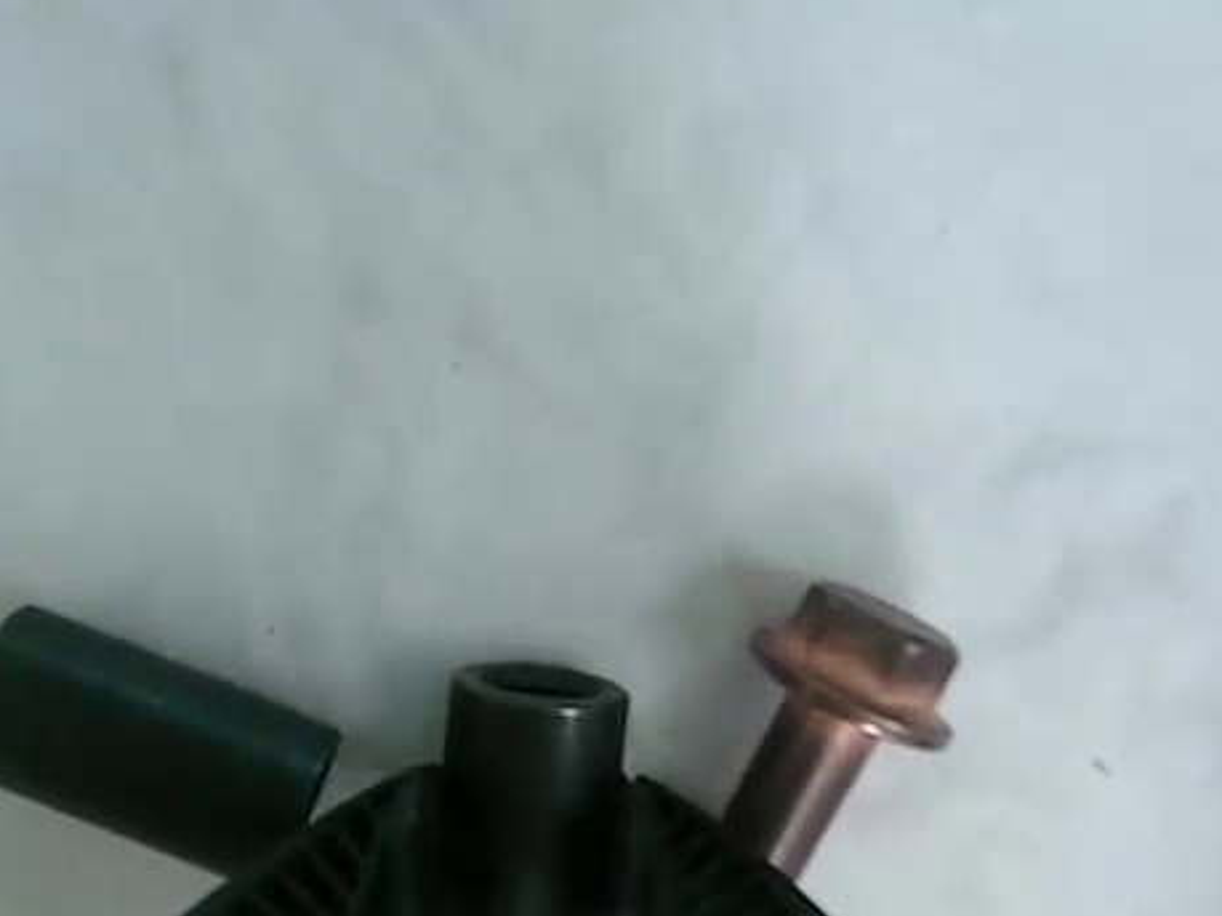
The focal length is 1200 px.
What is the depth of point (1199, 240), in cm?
12.4
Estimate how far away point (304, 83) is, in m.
0.12
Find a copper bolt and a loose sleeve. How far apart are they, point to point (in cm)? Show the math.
Copper bolt: at (826, 728), depth ≈ 12.8 cm
Loose sleeve: at (139, 738), depth ≈ 13.3 cm
Gap across the image ≈ 7.5 cm
Depth gap = 13.3 - 12.8 = 0.5 cm
Straight-line distance = √(gap across the image² + depth gap²) = √(7.5² + 0.5²) = 7.5 cm
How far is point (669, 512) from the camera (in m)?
0.14
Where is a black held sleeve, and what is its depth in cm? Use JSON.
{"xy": [528, 872], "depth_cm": 12.7}
